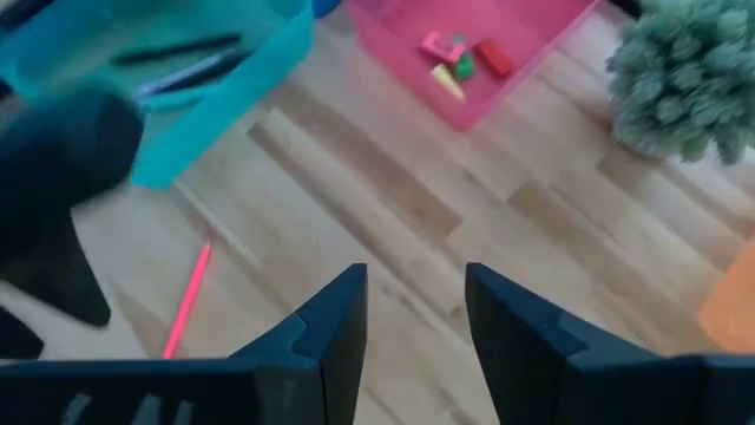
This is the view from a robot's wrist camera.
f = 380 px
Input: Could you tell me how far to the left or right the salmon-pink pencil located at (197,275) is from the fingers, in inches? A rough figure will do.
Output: 8in left
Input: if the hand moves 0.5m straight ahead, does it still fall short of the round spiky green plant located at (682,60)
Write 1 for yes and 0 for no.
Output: 0
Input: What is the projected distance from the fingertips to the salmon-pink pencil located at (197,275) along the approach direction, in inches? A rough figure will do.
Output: 9in
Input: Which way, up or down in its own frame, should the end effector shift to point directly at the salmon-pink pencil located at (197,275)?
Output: down
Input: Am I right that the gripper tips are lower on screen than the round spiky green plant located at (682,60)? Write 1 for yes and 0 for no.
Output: 1
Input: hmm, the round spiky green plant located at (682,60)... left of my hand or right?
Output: right
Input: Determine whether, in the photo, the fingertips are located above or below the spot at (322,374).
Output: above
